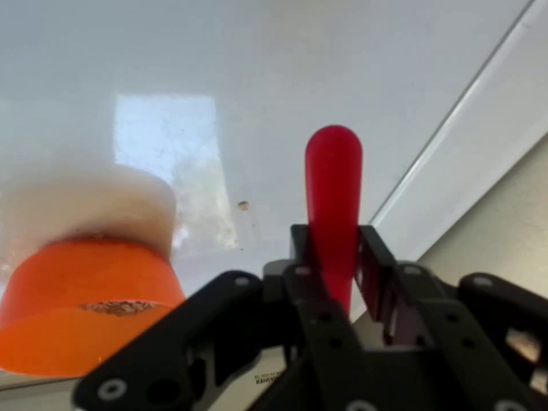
Taking depth into account, what's the distance between the red-pink spoon located at (333, 171) and the orange bowl located at (86, 273)?
[A] 146 millimeters
[B] 69 millimeters
[A]
What's the camera depth reading for the red-pink spoon located at (333, 171)?
[A] 89 millimeters
[B] 263 millimeters
[C] 153 millimeters
[D] 52 millimeters
[C]
From where this photo was taken, how far away is the orange bowl located at (86, 273)?
[A] 218 millimeters
[B] 53 millimeters
[C] 108 millimeters
[A]
Estimate how far from the lens the spot at (324, 48) is.
[A] 117 millimeters
[B] 294 millimeters
[C] 185 millimeters
[C]
Checking: how far is the spot at (59, 225) from my camera right now?
[A] 376 millimeters
[B] 140 millimeters
[C] 229 millimeters
[D] 86 millimeters
[C]
